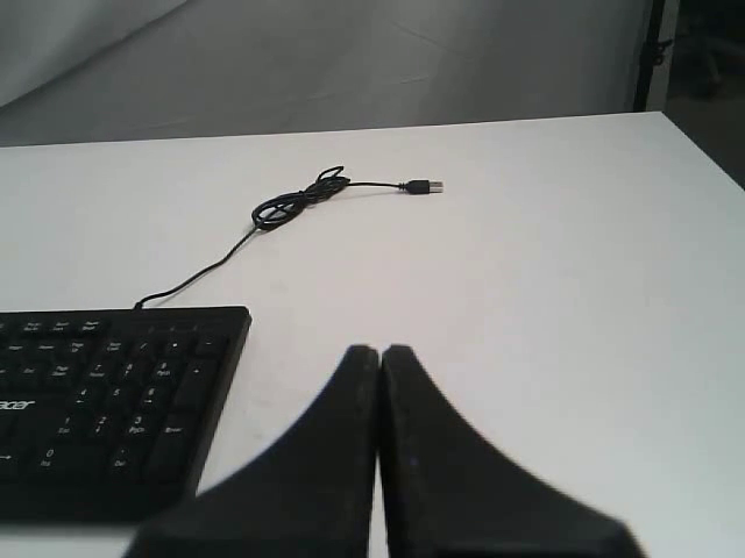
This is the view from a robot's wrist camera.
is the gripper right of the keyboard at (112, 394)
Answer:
Yep
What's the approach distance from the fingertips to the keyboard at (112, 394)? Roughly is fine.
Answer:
6 in
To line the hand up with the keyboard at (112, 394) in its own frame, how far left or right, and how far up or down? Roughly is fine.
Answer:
Left 5 in, down 4 in
